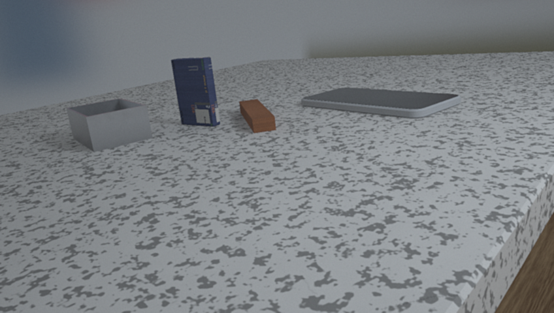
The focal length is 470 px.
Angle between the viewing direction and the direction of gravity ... 73°
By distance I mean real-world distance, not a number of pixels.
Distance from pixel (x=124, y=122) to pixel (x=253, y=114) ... 11.3 cm
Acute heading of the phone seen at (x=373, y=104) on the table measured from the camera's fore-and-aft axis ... 38°
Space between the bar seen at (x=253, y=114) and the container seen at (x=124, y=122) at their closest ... 8.8 cm
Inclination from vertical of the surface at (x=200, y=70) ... 0°
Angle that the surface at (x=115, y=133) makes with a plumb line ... 0°
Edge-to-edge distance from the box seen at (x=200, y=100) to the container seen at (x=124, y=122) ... 4.1 cm
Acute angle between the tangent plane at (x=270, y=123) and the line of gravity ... 0°
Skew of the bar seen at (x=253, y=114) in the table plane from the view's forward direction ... 9°
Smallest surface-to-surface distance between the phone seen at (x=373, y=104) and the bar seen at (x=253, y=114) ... 4.5 cm
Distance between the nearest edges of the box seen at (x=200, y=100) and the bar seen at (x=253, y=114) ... 2.5 cm
